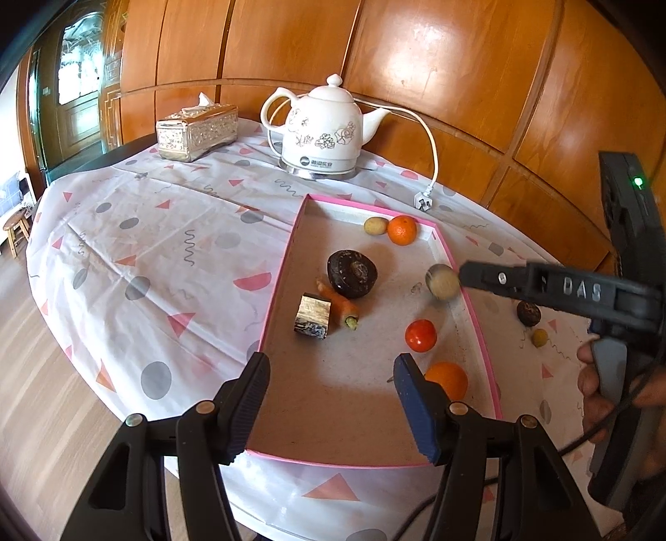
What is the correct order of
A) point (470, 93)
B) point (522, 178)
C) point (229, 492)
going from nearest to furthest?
1. point (229, 492)
2. point (470, 93)
3. point (522, 178)

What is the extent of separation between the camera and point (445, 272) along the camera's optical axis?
257mm

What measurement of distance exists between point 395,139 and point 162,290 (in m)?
0.51

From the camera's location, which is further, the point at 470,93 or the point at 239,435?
the point at 470,93

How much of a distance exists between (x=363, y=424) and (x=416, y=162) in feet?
1.69

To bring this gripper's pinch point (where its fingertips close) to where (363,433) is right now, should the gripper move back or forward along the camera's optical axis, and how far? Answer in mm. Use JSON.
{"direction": "forward", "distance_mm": 30}

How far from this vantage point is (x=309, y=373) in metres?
0.19

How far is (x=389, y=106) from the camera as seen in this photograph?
42.5 centimetres

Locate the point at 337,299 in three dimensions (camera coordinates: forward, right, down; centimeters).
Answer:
(21.7, 0.6, 0.8)

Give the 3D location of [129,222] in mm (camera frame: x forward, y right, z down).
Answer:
(267, -282, -95)

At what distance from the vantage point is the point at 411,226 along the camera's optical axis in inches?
12.02

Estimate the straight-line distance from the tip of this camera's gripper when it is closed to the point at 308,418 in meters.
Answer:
0.07

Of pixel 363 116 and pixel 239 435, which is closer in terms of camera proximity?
pixel 239 435

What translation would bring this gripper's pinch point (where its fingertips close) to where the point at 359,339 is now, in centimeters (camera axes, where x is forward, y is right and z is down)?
(8.4, 2.4, 0.7)

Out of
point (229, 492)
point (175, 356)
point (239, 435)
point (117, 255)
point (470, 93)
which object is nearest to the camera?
point (239, 435)

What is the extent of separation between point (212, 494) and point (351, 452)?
13.3 centimetres

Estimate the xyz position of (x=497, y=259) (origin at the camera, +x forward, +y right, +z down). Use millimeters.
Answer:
(372, 287, -53)

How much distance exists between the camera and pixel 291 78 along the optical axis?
450mm

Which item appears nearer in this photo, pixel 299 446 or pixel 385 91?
pixel 299 446

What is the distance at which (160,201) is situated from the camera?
1.025ft

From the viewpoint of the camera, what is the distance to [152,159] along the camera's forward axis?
422mm

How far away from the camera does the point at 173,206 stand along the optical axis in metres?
0.31

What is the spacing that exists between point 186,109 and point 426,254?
0.55 meters

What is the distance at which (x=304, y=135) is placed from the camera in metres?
0.37

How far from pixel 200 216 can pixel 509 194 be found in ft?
1.92

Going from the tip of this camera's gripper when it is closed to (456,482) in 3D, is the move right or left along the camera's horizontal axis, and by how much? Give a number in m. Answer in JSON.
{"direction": "right", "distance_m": 0.031}

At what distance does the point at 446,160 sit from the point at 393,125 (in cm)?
13.2
